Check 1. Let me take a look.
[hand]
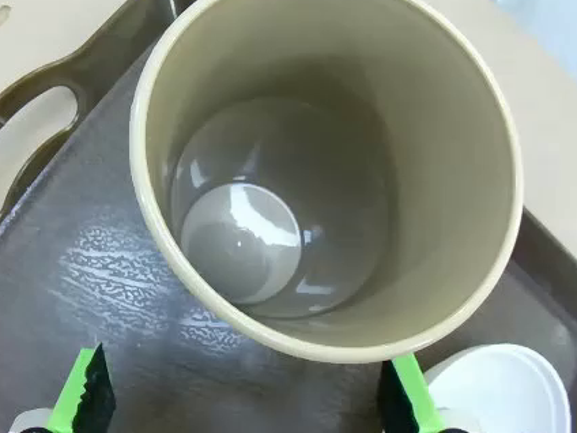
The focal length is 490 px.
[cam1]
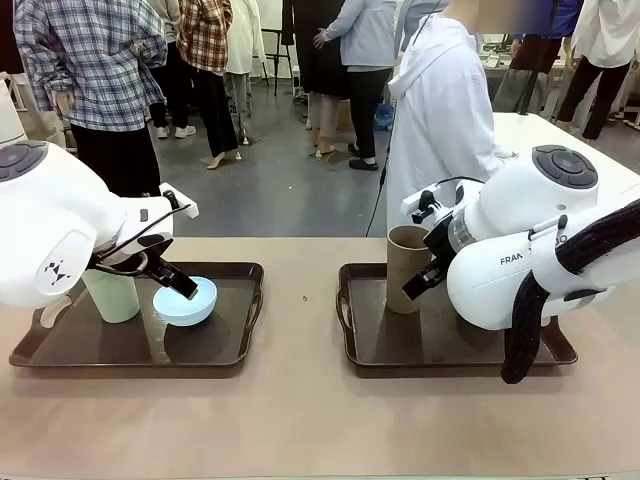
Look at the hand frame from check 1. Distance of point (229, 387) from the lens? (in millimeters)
239
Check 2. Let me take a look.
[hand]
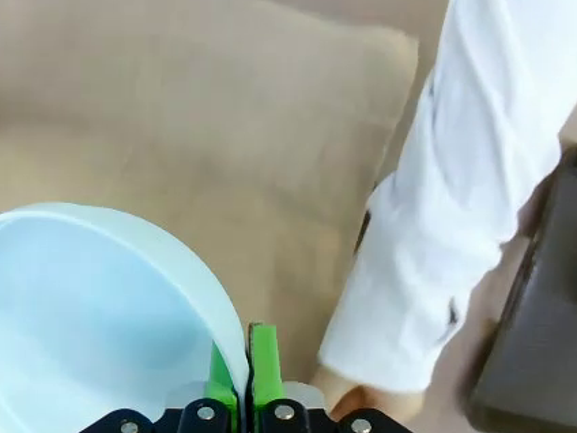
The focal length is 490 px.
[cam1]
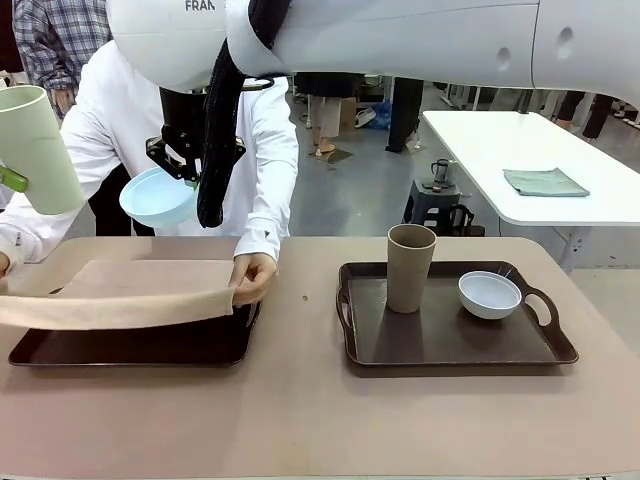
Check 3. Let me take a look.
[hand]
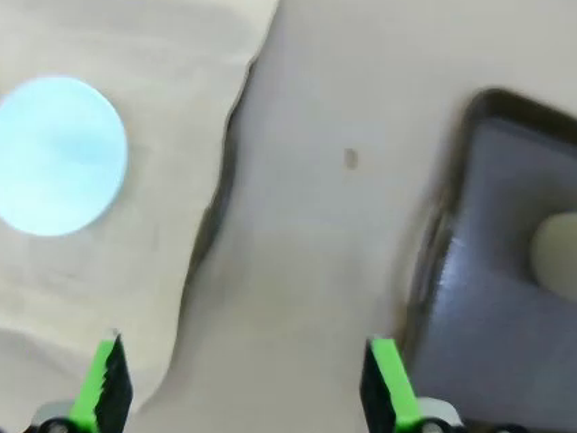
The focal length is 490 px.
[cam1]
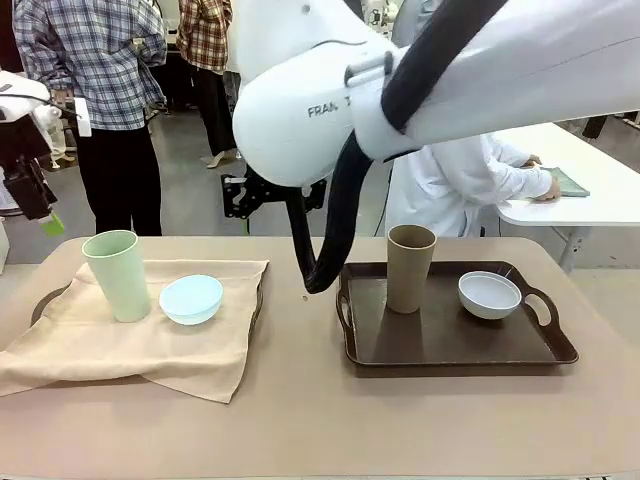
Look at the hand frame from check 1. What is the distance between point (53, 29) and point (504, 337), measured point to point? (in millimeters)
328
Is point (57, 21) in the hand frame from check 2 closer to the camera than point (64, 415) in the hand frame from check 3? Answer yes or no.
no
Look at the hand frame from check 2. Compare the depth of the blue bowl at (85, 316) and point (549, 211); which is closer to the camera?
blue bowl at (85, 316)
